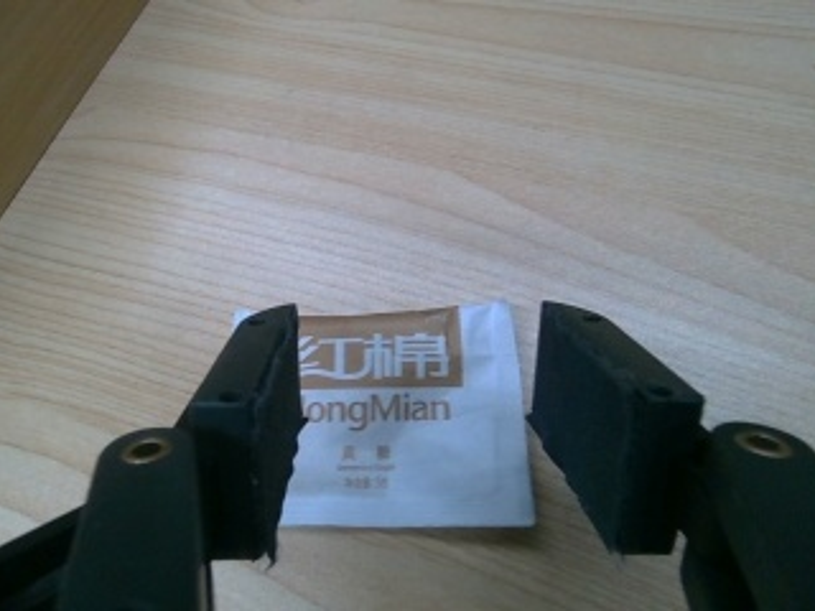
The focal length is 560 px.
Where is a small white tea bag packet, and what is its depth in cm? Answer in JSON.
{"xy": [411, 456], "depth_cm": 12.4}
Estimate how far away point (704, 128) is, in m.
0.148
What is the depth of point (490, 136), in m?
0.158
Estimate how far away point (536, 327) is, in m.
0.133
